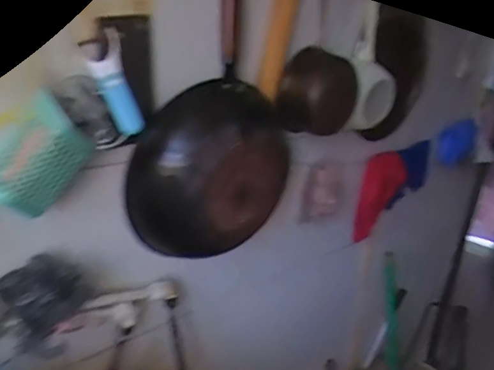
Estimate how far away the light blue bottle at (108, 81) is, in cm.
63.7
